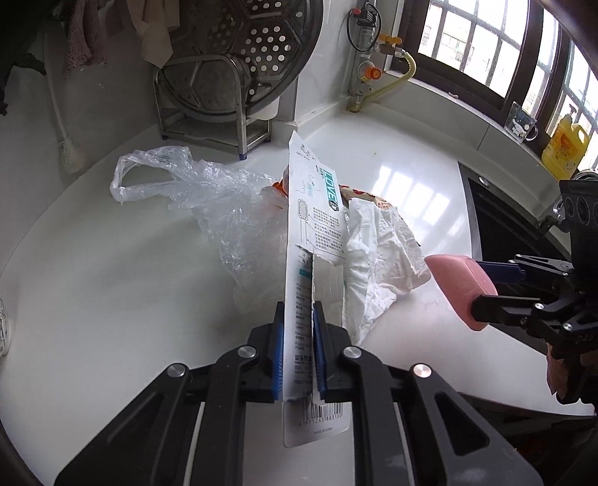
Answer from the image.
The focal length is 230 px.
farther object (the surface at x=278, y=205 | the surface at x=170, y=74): The surface at x=170, y=74
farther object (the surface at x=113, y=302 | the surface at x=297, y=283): The surface at x=113, y=302
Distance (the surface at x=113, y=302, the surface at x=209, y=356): 12.3 cm
